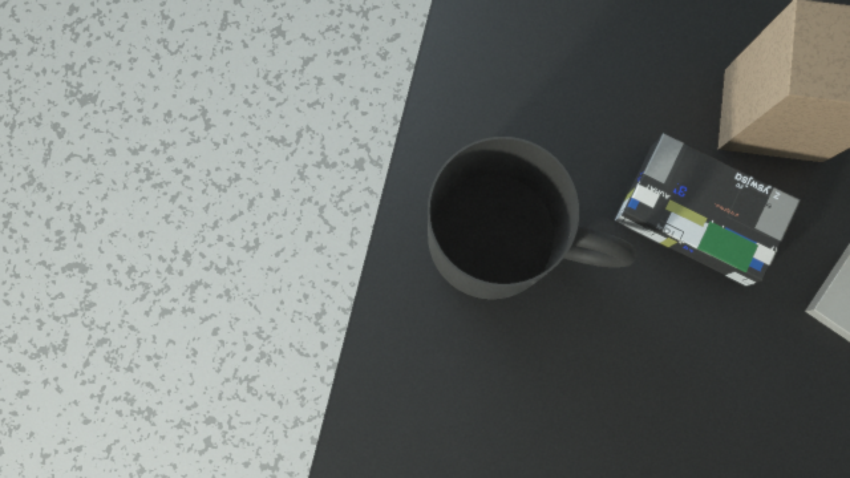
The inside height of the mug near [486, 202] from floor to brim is 8.8 centimetres.
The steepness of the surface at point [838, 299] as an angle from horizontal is 0 deg.
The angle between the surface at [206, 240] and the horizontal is 0 deg.
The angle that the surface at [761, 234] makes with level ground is 0 deg.
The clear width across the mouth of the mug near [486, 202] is 7.1 centimetres.
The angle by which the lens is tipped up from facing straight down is 8 deg.
